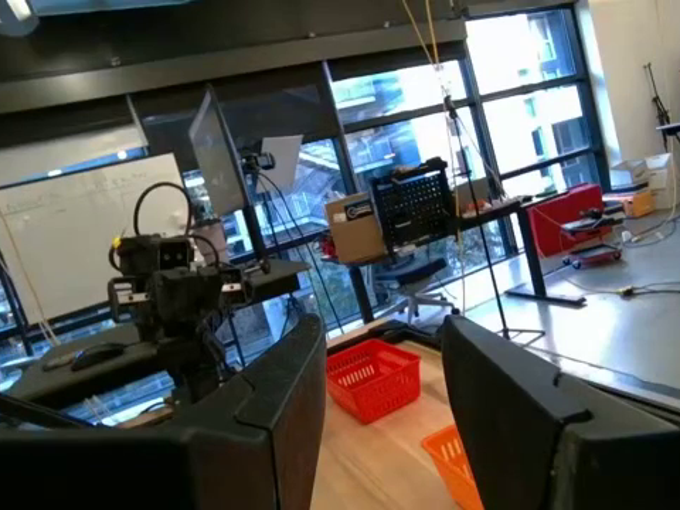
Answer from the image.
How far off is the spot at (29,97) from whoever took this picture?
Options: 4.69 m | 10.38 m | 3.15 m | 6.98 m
3.15 m
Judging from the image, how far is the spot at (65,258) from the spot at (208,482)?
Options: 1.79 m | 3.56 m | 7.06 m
3.56 m
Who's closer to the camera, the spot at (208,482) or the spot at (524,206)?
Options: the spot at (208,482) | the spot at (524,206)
the spot at (208,482)
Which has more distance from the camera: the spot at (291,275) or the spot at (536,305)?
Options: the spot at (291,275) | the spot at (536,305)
the spot at (536,305)
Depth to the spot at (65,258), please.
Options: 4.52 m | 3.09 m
3.09 m
